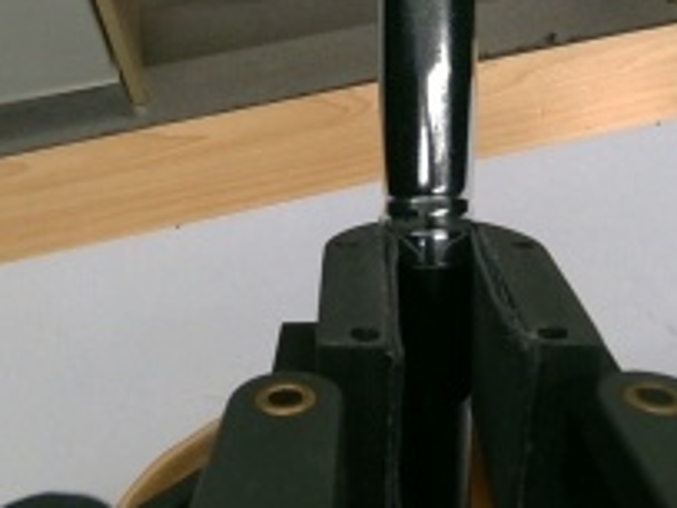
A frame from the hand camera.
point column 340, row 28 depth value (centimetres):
153.4
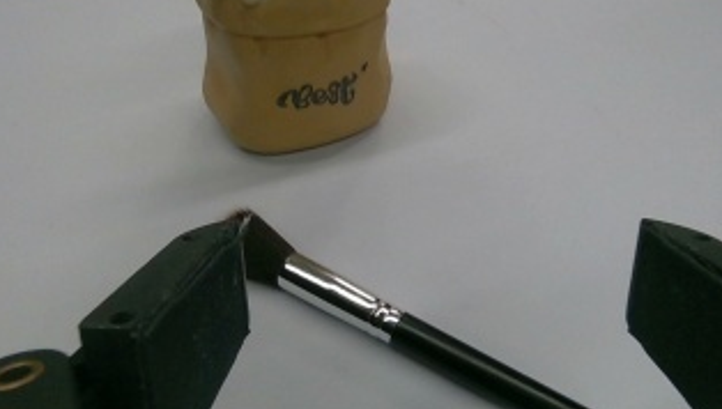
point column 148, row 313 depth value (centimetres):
6.7
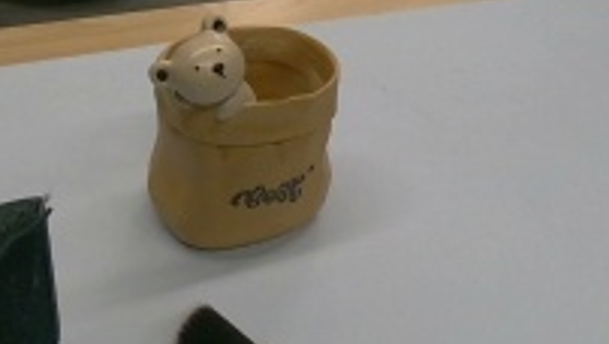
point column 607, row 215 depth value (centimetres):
33.9
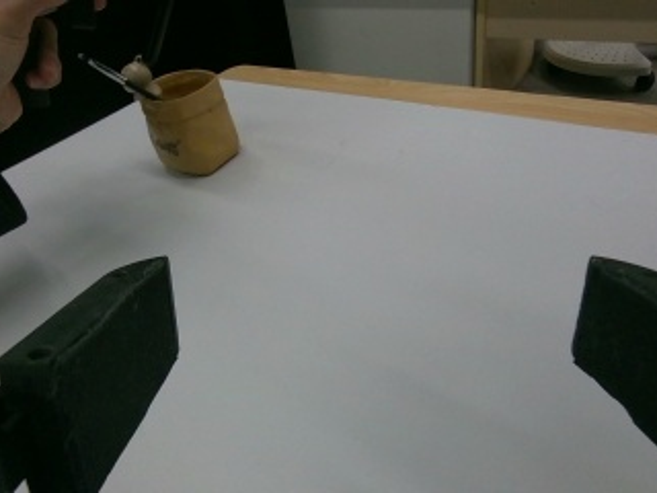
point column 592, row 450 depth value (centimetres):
18.8
